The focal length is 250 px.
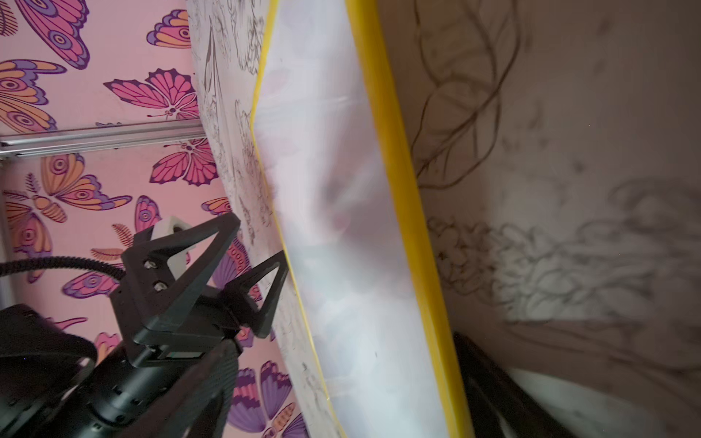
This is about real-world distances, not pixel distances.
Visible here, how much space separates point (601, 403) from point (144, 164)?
0.758m

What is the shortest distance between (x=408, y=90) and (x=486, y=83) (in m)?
0.027

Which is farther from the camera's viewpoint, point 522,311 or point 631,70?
point 522,311

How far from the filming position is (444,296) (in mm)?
97

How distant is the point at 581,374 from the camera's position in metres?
0.064

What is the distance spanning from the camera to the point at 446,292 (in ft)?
0.313

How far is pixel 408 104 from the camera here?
0.286 feet

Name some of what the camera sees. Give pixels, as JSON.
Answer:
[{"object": "board", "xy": [341, 227]}]

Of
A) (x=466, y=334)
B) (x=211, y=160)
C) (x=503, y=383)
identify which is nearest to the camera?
(x=503, y=383)

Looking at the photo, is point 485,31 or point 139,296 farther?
point 139,296

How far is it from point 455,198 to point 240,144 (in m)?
0.306

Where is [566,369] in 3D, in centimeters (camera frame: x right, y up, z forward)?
(6.0, -3.9, 6.7)

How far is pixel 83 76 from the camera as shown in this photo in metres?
0.433

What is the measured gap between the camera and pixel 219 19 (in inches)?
9.92

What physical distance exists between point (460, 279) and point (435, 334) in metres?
0.021

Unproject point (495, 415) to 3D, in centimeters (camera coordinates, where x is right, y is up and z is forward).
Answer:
(4.7, -5.8, 7.7)

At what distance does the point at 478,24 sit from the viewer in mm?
63

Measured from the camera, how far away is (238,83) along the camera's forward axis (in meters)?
0.257
